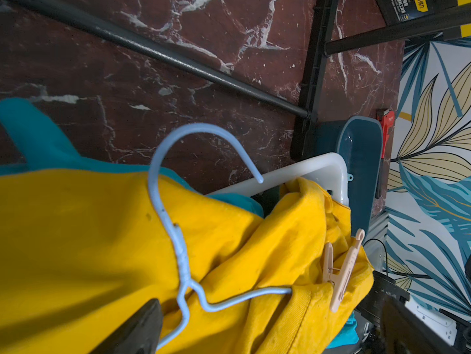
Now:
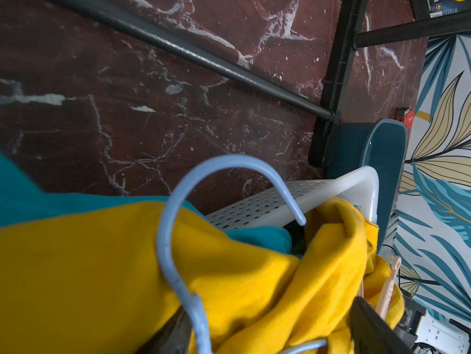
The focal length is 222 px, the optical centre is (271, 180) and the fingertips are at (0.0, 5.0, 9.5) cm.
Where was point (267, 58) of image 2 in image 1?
[247, 65]
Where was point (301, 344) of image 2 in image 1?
[268, 287]
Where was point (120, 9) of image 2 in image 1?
[121, 28]
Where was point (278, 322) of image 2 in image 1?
[243, 259]
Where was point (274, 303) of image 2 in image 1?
[242, 245]
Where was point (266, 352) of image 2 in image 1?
[237, 287]
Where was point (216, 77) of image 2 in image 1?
[202, 81]
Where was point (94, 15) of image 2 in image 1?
[101, 34]
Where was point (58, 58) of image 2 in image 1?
[74, 67]
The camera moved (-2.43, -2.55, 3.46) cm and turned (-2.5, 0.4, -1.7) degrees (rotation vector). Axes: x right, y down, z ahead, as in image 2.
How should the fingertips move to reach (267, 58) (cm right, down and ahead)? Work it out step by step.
Same point in image 1: (247, 65)
Lens distortion: small
Without the rotation = (247, 65) rotated by (2.5, -0.4, 1.7) degrees = (248, 52)
Disparity in x = 248 − 267 = -19 px
Pixels from centre = 248 − 271 = -23 px
Depth = (focal length × move right − pixels from centre × move ahead) ÷ disparity = (222 × (-2.43) − (-23) × 3.46) ÷ (-19) = (-539.46 − (-79.58)) ÷ (-19) = -459.88 ÷ (-19) = 24.2 cm
Right of the camera ≈ -0.4 cm
Down from the camera ≈ -12.5 cm
Offset = (right, down, depth) − fingertips = (-0.4, -12.5, 24.2) − (0.0, 5.0, 9.5) = (-0.4, -17.5, 14.7) cm
Is that point where the fingertips would close? no
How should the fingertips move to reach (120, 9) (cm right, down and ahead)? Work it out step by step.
Same point in image 1: (121, 28)
Lens distortion: small
Without the rotation = (121, 28) rotated by (2.5, -0.4, 1.7) degrees = (119, 8)
Disparity in x = 119 − 120 = -1 px, too small to triangulate
Estimated depth ≈ 13.6 cm
Right of the camera ≈ -9.3 cm
Down from the camera ≈ -9.9 cm
Offset = (right, down, depth) − fingertips = (-9.3, -9.9, 13.6) − (0.0, 5.0, 9.5) = (-9.3, -14.9, 4.1) cm
Is that point where the fingertips would close? no
